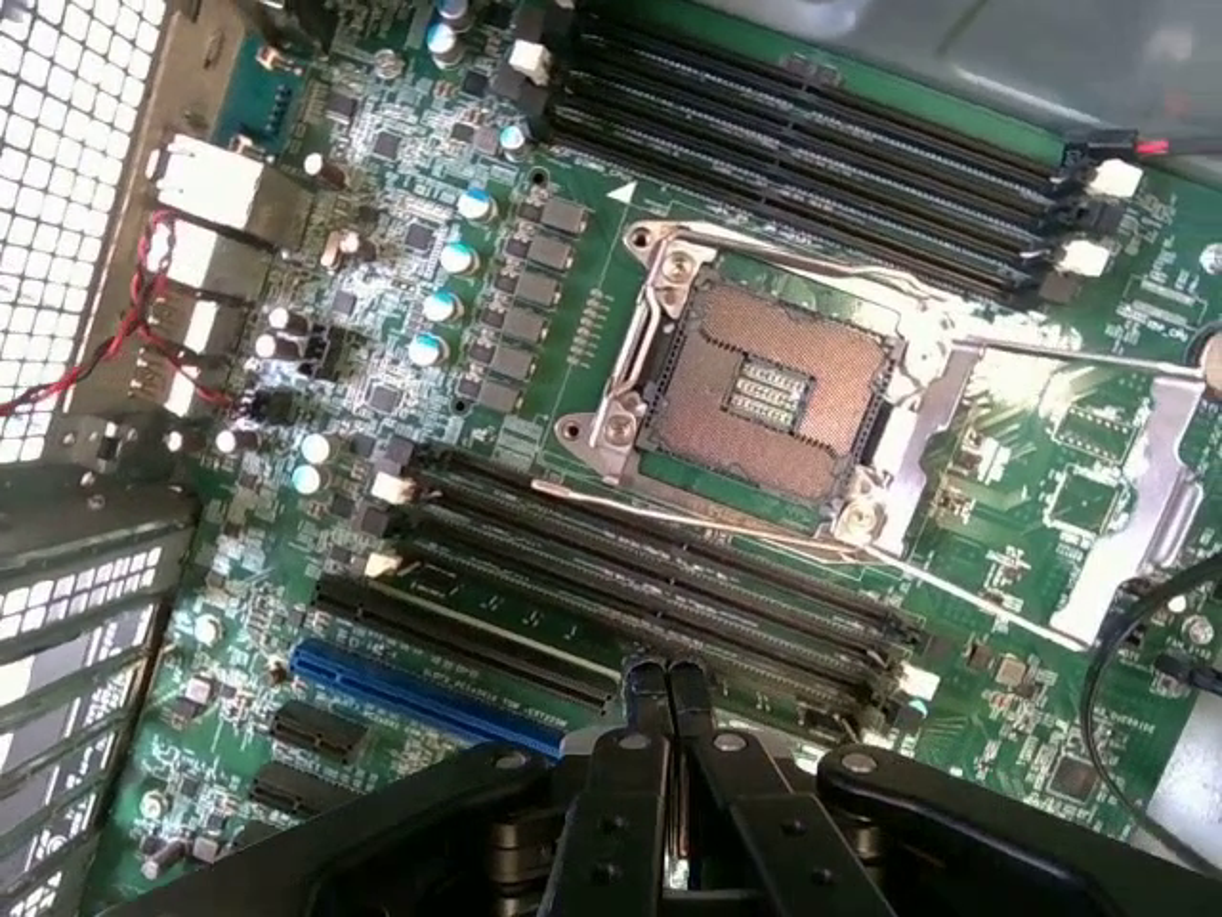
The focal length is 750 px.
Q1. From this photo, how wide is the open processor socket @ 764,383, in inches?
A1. 2.4 inches

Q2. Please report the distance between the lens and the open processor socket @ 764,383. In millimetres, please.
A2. 207 millimetres

